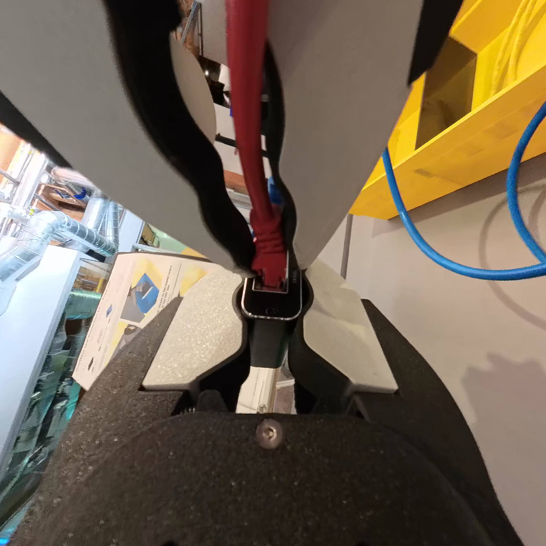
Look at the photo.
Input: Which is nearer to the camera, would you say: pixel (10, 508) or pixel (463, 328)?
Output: Pixel (463, 328).
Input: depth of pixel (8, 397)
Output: 205 cm.
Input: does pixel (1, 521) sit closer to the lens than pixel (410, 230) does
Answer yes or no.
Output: No.
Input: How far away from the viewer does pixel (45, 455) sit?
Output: 313 cm.
